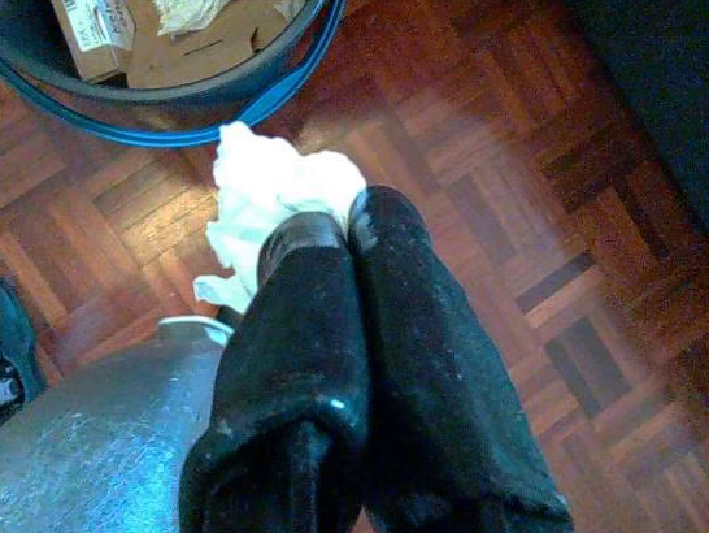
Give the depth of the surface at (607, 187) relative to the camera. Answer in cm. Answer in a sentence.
The camera sees the surface at (607, 187) at a depth of 71.1 cm.
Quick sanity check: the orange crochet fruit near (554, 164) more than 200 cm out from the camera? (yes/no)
There isn't an orange crochet fruit in this view.
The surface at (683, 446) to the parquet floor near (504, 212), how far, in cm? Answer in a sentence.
Taking depth into account, the surface at (683, 446) and the parquet floor near (504, 212) are 41.5 cm apart.
